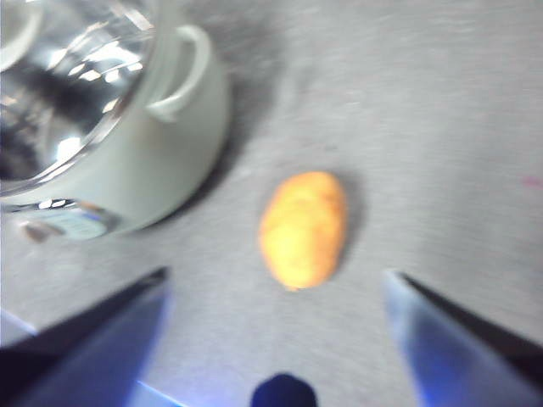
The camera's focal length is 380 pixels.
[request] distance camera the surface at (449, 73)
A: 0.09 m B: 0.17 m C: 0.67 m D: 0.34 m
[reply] D
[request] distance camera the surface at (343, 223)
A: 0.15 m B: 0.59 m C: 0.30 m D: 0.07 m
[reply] C
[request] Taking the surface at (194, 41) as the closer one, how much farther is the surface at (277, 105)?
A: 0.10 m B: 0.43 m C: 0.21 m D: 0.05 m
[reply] A
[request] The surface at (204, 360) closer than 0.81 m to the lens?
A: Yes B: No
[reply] A
